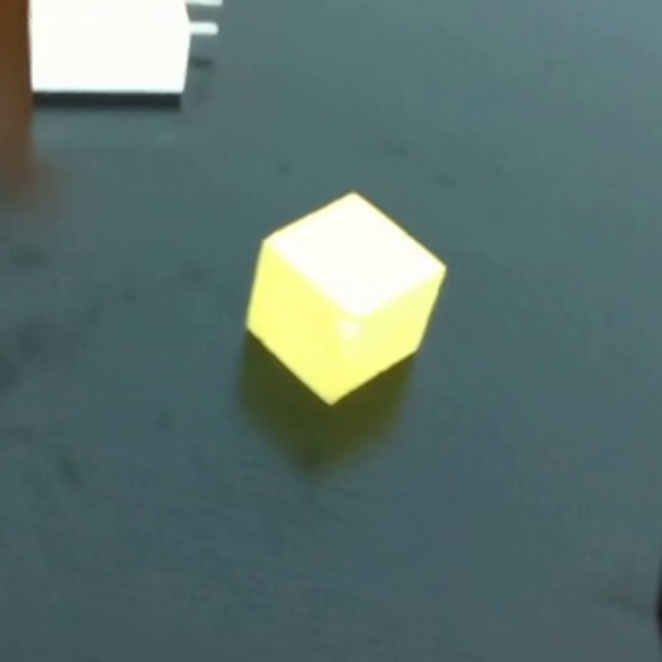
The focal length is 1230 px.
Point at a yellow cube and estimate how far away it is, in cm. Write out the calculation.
Position in the image: (342, 295)
Endpoints: (280, 360), (402, 229)
Apparent span = sqrt((402 - 280)**2 + (360 - 229)**2) = 179 px
True span ~ 5.0 cm
Depth = focal length * true span / apparent span = 1230 * 5.0 / 179 = 34.4 cm
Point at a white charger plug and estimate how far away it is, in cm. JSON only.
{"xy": [110, 29], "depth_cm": 41.0}
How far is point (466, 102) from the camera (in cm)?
45.4
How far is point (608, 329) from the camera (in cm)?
38.1
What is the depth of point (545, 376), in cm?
36.2
